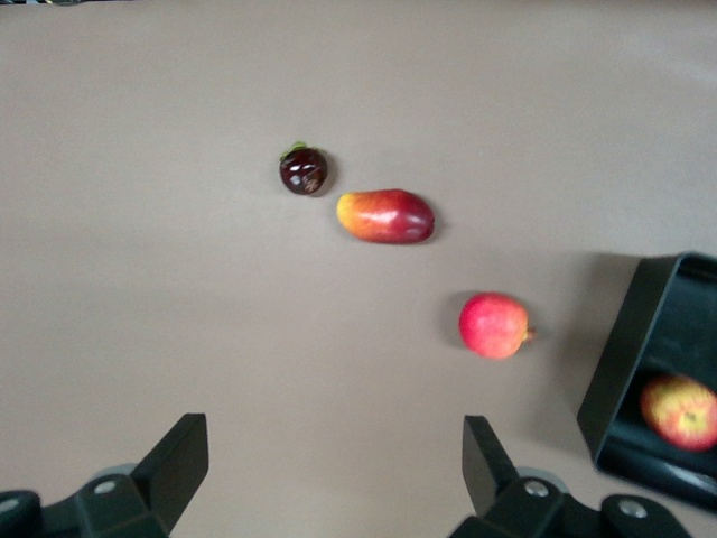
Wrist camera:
Sweeping your eyes across this photo in one direction, from which side, right or left, should you start so that the oblong red mango-like fruit at pixel (x=385, y=218) is seen before the pinkish-red round fruit at pixel (x=493, y=325)?
Answer:
Left
If the apple and the small dark purple fruit at pixel (x=301, y=170) swapped places, which way would the small dark purple fruit at pixel (x=301, y=170) have to move across the image, right or left?
Answer:
Right
With col = 1 - int(2 * x / width), which index would the apple get, column 1 or column 0?
Answer:
Column 0
If this photo were mirrored by mistake, on which side of the small dark purple fruit at pixel (x=301, y=170) would the pinkish-red round fruit at pixel (x=493, y=325) appear, right or left?
Answer:
Left
